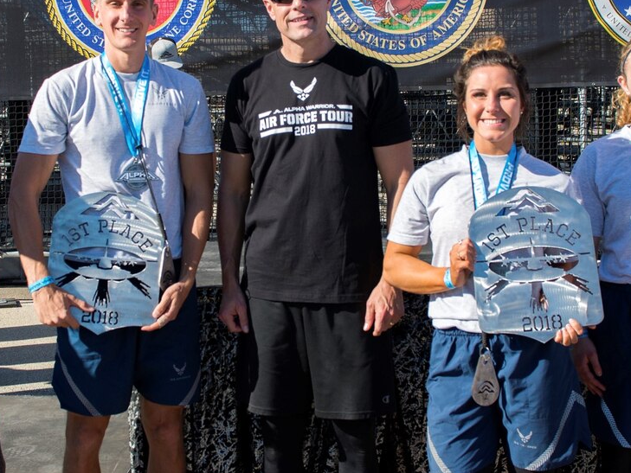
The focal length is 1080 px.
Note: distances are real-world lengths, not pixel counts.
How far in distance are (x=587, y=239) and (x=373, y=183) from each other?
0.57 metres

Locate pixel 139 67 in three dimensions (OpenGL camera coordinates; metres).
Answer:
(-0.47, 0.45, -2.87)

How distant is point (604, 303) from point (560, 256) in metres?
0.31

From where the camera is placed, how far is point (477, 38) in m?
6.83

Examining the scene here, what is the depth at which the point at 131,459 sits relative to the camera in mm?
3267

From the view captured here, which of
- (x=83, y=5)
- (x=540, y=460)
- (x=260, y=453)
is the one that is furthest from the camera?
(x=83, y=5)

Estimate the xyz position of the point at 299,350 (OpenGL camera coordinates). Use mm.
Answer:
(-44, -301, -2878)

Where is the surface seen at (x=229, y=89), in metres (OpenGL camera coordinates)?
(-0.24, 0.40, -2.93)

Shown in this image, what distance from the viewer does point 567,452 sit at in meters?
2.64

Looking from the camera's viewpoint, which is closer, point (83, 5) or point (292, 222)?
point (292, 222)

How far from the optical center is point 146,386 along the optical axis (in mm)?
2859

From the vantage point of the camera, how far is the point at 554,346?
8.60 feet

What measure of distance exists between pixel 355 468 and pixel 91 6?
4.68m

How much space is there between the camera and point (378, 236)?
9.46ft

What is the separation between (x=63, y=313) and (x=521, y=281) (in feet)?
3.73

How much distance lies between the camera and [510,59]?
2669 millimetres

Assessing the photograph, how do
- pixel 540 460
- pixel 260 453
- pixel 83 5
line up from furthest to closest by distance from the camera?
pixel 83 5 > pixel 260 453 > pixel 540 460

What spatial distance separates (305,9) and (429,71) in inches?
163

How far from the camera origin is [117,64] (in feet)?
9.35

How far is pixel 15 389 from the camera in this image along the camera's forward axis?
5.15 metres

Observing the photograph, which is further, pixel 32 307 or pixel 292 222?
pixel 32 307

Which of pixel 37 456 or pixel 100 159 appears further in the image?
pixel 37 456

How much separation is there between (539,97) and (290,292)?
465 centimetres
